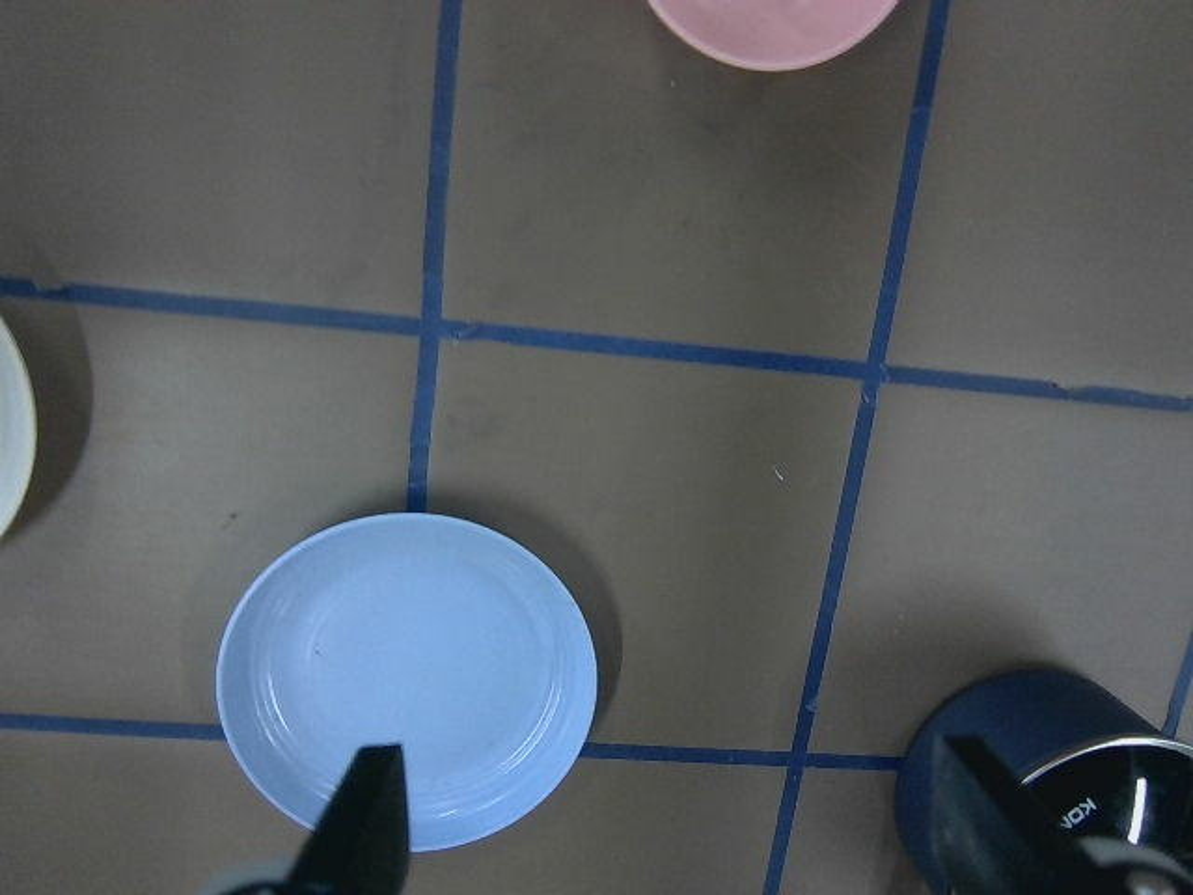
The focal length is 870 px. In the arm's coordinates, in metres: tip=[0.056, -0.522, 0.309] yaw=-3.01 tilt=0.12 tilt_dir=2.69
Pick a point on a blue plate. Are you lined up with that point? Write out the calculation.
Blue plate: pixel (420, 633)
Spot straight below the gripper: (565, 454)
Error right in the picture ~ -0.084 m
Error up in the picture ~ -0.099 m
Picture right, in the arm's axes = (cos(yaw), sin(yaw)) = (cos(-3.01), sin(-3.01)) = (-0.991, -0.131)
Picture up, in the arm's axes = (-sin(yaw), cos(yaw)) = (0.131, -0.991)
Move = error right * picture right + error up * picture up = -0.084 * (-0.991, -0.131) + (-0.099) * (0.131, -0.991) = (0.070, 0.109) m
New position = tip + move = (0.056, -0.522) + (0.070, 0.109) = (0.126, -0.413) m
Distance to move = sqrt(0.070**2 + 0.109**2) = 0.130 m
Lined up (within 0.02 m)? 0.130 >= 0.02, so no
